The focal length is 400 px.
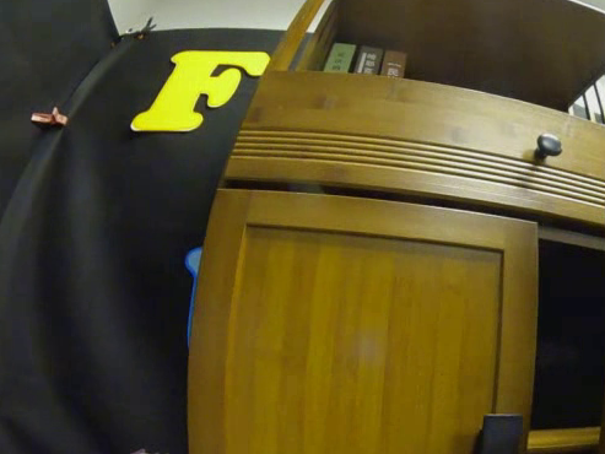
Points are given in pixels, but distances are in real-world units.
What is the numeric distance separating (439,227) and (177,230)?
1.918 ft

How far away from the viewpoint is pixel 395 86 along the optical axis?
37.5cm

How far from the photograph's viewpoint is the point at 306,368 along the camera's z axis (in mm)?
280

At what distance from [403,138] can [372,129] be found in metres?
0.03

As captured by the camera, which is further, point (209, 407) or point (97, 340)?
point (97, 340)

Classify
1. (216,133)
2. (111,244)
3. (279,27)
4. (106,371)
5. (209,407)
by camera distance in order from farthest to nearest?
(279,27) > (216,133) > (111,244) > (106,371) > (209,407)

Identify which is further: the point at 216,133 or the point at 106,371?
the point at 216,133

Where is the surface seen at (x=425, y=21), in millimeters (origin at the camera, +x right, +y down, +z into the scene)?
(195, -483, 666)

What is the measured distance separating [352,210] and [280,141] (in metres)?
0.10

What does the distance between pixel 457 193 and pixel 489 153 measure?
2.48 inches

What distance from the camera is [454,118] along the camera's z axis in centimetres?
35.2

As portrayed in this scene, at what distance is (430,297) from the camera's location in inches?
11.46

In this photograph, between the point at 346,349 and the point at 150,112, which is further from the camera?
the point at 150,112

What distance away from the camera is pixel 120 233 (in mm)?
757

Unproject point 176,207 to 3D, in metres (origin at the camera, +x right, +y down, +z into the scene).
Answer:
(-0.261, -0.054, 0.781)

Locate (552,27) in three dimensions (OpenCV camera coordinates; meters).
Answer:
(0.425, -0.489, 0.571)

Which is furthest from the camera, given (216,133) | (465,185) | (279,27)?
(279,27)

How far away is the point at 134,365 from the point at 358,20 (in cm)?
86.2

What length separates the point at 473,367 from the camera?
0.27 metres

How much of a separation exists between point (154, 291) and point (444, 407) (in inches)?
24.18

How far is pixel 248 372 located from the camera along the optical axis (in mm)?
281

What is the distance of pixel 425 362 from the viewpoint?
0.27 metres

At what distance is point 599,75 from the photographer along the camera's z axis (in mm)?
636
